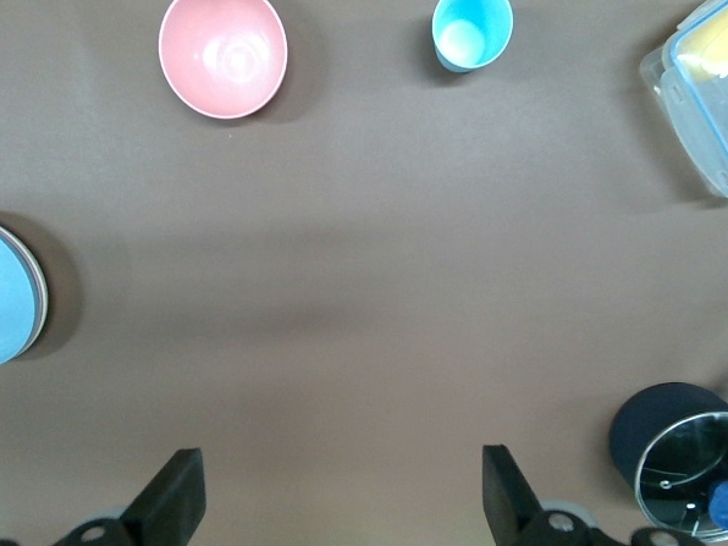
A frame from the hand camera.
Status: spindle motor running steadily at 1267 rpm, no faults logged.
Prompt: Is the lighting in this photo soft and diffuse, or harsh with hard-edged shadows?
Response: The lighting is fairly soft, with blurry-edged shadows beside the objects.

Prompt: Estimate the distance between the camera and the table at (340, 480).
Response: 64.5 cm

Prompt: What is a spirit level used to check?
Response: A spirit level is used to check whether a surface is truly horizontal or vertical.

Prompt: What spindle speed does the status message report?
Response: 1267 rpm

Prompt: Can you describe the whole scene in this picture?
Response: Several containers are spread around the edges of a plain grey-brown surface, leaving the middle empty. There is a pink bowl and a light blue cup at the top, a clear lidded container at the top right, a round blue object at the left and a dark cylindrical container at the lower right. Two black gripper fingers reach in from the bottom.

